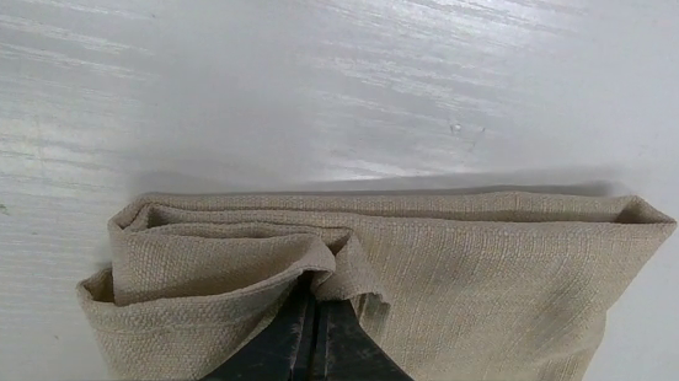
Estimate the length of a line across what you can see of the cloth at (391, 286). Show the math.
Actual size ≈ 17.6 cm
Opposite edges: (83, 281), (623, 290)
Apparent size = √((623 - 83)² + (290 - 281)²) = 540 px
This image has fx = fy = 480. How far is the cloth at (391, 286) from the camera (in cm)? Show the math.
Depth = focal length × actual size / apparent size = 480 × 17.6 / 540 = 15.6 cm
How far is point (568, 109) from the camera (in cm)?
13.9
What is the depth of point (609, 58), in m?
0.133
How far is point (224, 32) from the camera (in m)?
0.109
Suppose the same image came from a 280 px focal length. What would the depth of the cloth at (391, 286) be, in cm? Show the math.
Depth = focal length × actual size / apparent size = 280 × 17.6 / 540 = 9.1 cm
